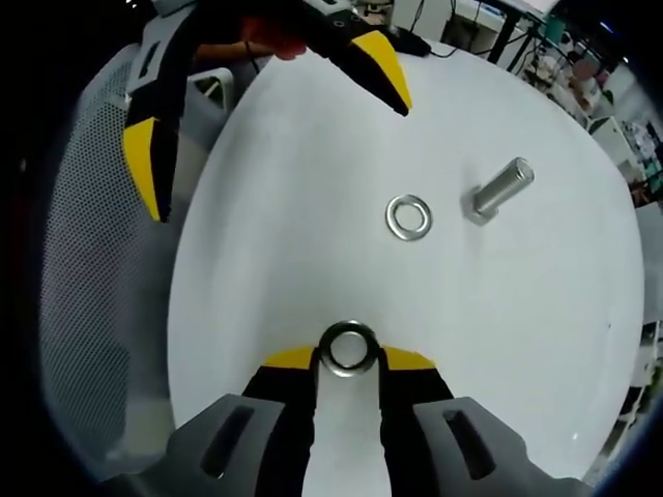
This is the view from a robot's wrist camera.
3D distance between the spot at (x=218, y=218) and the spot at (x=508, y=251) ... 9.6 inches.
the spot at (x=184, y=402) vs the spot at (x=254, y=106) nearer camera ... The spot at (x=184, y=402).
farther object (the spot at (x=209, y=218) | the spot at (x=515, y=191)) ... The spot at (x=209, y=218).
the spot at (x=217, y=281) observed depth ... 5.8 inches.
